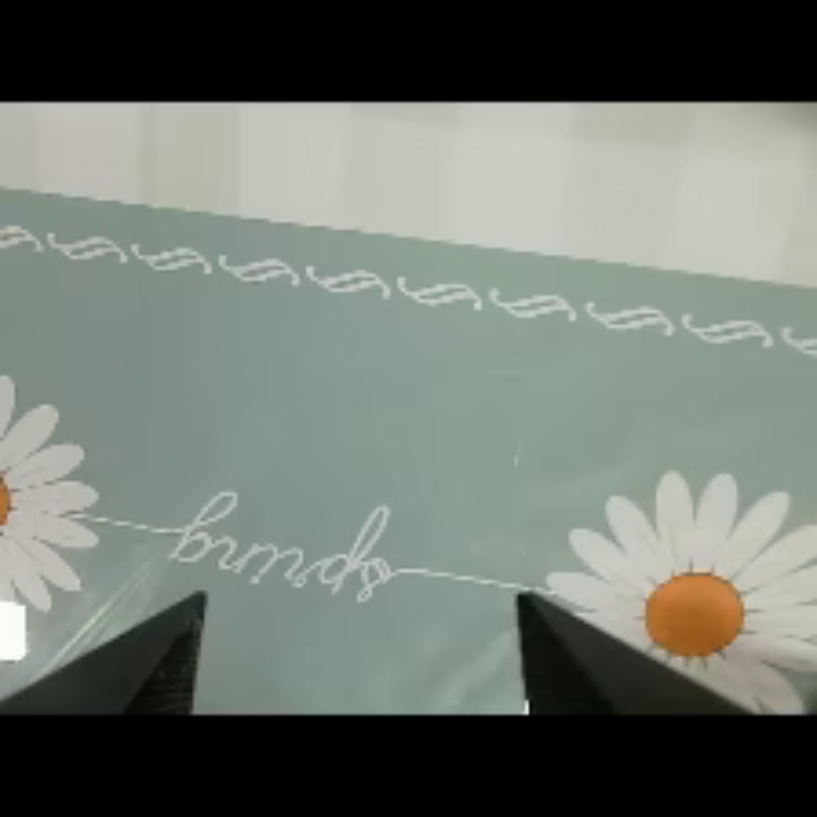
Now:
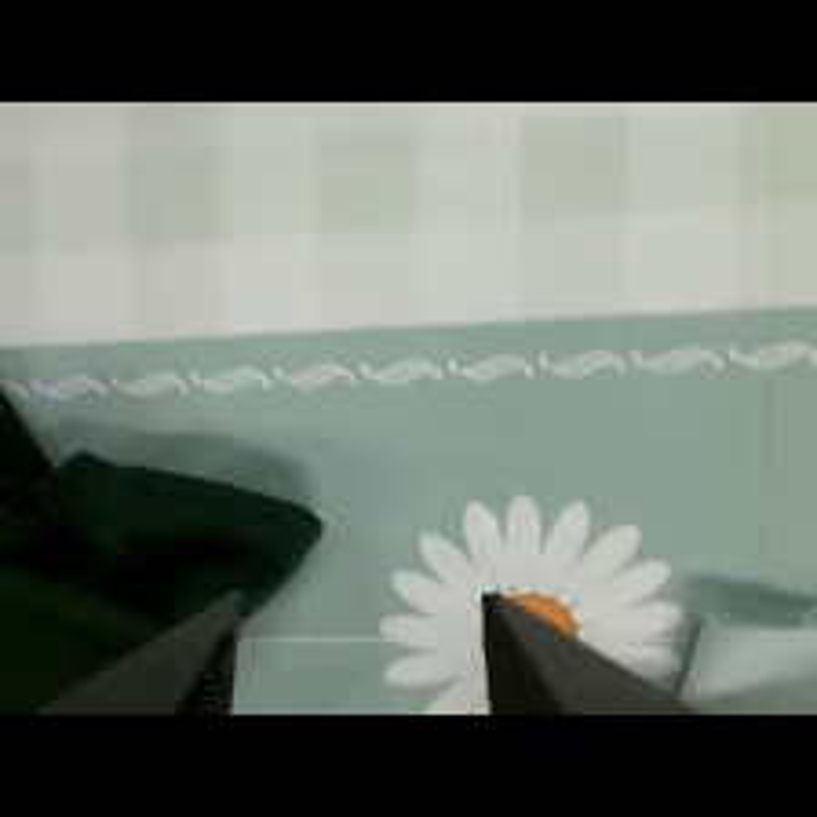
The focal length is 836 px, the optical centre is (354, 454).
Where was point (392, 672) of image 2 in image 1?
hidden
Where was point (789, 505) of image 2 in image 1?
out of view
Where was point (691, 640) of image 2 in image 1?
out of view
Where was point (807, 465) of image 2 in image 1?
out of view
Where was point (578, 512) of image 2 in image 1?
[779, 504]
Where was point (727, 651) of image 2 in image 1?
out of view
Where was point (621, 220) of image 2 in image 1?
out of view
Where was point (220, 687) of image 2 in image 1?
on the gripper
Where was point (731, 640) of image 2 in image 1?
out of view
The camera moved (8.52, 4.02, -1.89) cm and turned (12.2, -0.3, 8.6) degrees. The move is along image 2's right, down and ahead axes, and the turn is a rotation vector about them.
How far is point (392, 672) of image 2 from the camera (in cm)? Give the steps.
In image 1: hidden, so can't triangulate
Estimated depth ≈ 35.7 cm
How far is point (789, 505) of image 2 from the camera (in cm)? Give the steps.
In image 1: out of view, so can't triangulate
Estimated depth ≈ 33.1 cm
